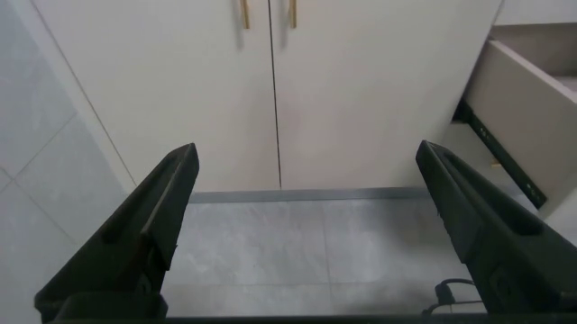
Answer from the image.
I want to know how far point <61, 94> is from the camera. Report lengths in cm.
56.4 centimeters
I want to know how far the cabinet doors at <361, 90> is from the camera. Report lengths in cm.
61.7 centimeters
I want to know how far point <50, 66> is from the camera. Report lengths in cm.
53.7 centimeters
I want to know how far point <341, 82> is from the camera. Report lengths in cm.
60.2 centimeters
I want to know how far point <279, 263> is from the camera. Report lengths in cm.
77.4 centimeters
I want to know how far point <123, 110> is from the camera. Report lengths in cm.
62.1 centimeters
